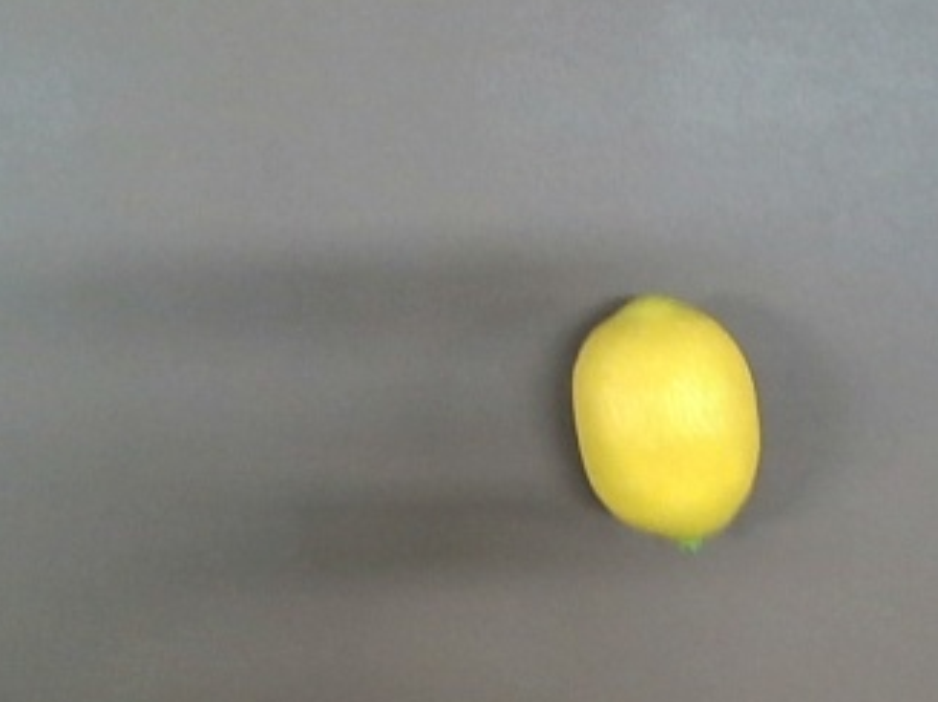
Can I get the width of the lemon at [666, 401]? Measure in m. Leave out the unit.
0.058

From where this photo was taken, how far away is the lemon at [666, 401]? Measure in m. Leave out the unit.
0.341

